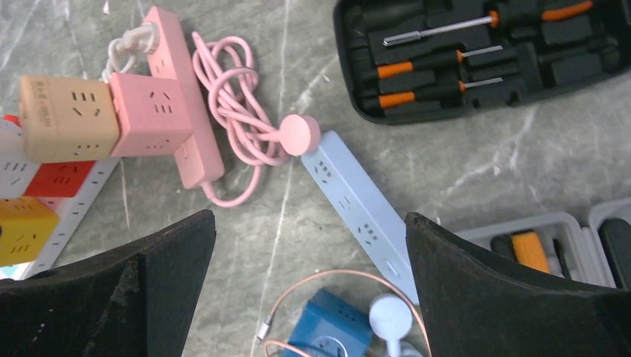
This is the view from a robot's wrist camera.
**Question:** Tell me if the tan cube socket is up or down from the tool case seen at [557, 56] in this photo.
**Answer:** Down

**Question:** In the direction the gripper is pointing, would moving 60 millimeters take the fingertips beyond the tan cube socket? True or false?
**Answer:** False

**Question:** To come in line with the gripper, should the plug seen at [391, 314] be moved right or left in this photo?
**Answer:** Left

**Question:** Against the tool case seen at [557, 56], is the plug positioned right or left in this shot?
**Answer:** Left

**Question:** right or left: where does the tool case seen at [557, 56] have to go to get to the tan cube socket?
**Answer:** Left

